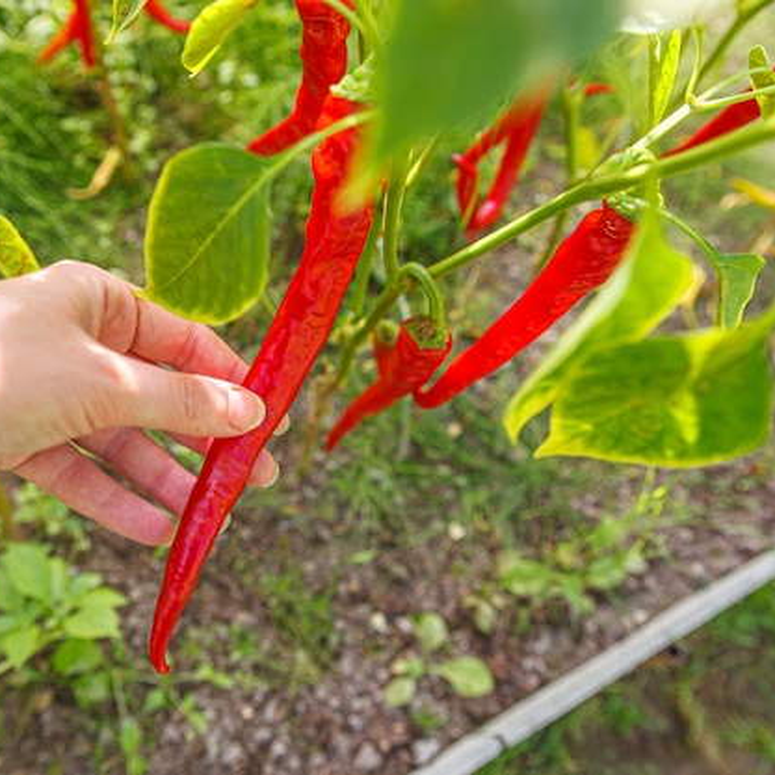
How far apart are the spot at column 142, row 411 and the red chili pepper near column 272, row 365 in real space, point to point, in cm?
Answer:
5.6 cm
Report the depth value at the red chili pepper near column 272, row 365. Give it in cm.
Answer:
37.9 cm
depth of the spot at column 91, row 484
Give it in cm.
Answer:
47.6 cm
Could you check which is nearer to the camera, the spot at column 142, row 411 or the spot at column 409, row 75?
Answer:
The spot at column 409, row 75
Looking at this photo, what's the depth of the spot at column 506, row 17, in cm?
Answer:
17.5 cm
